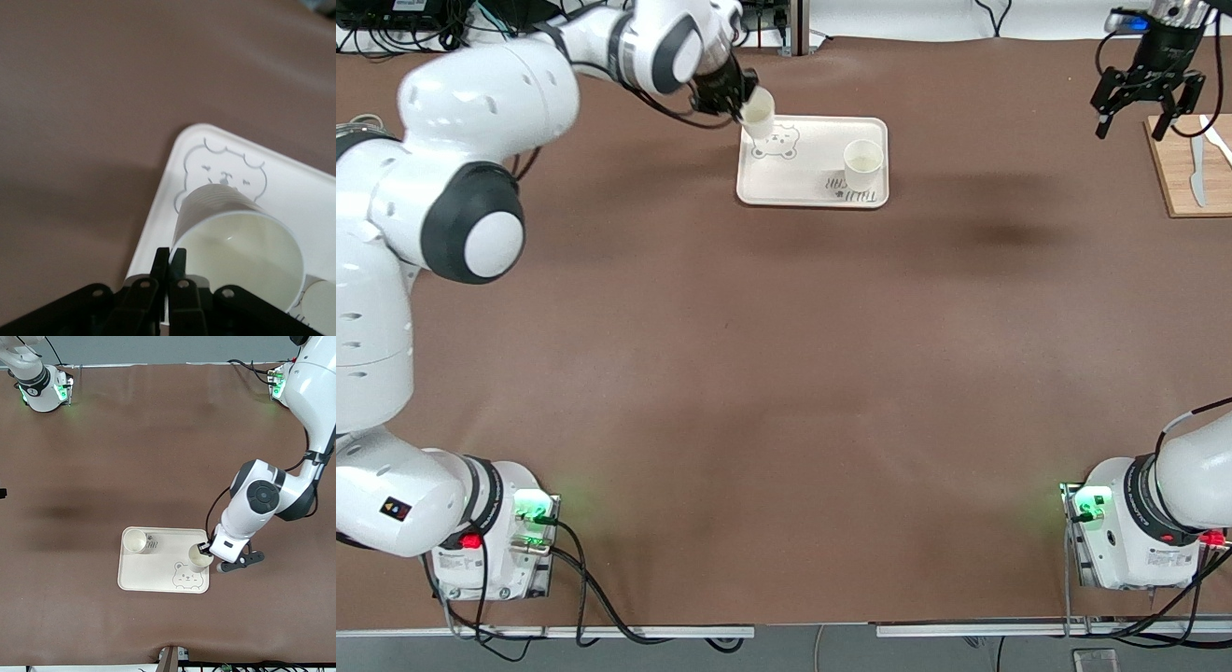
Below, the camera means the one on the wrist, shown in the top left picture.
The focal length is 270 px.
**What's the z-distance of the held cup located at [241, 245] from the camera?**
~205 millimetres.

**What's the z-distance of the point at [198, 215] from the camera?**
~149 millimetres.

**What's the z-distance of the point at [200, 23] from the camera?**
~290 millimetres.

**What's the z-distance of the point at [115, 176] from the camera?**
~287 millimetres.

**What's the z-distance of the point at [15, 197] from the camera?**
~275 millimetres.

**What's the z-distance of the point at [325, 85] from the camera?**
~315 millimetres.

